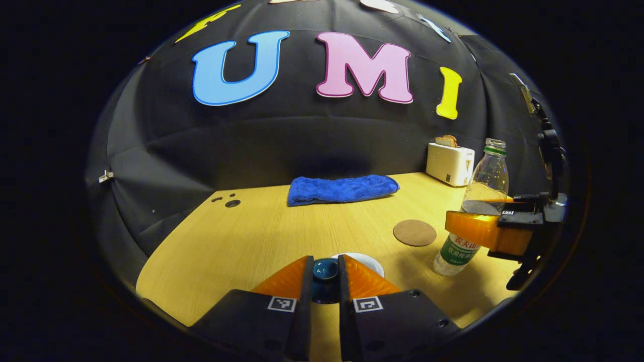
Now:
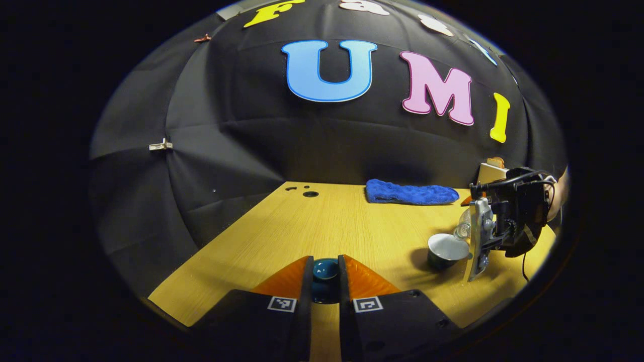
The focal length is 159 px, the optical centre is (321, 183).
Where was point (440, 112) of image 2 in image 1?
[367, 92]
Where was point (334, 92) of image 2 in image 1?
[238, 91]
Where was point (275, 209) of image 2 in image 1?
[195, 226]
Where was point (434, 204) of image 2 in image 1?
[367, 199]
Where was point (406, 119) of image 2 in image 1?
[324, 106]
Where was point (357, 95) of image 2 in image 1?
[262, 89]
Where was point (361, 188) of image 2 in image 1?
[287, 189]
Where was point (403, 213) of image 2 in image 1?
[325, 216]
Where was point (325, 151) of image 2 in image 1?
[240, 155]
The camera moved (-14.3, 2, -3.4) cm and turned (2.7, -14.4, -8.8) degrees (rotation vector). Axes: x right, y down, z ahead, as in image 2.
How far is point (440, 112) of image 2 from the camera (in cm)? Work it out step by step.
Match in image 1: (367, 92)
Lens distortion: too large to triangulate
Depth by eye ≈ 42.3 cm
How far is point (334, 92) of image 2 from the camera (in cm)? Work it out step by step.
Match in image 1: (238, 91)
Lens distortion: too large to triangulate
Depth by eye ≈ 44.9 cm
